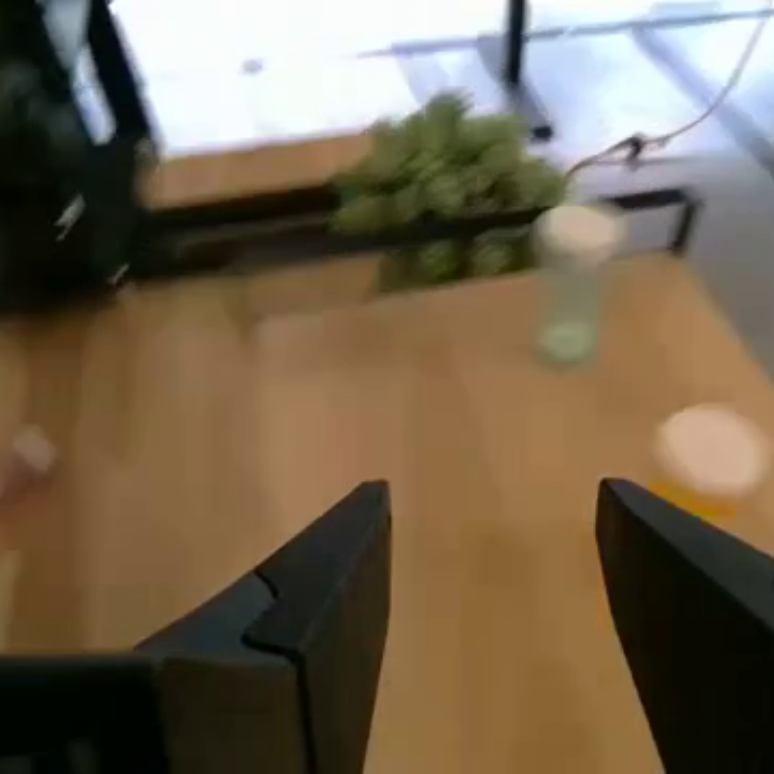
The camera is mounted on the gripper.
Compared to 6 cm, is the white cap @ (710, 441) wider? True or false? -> false
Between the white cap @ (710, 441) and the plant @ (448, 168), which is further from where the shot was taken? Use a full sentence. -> Checking the plant @ (448, 168) against the white cap @ (710, 441), the farther from the camera turns out to be the plant.
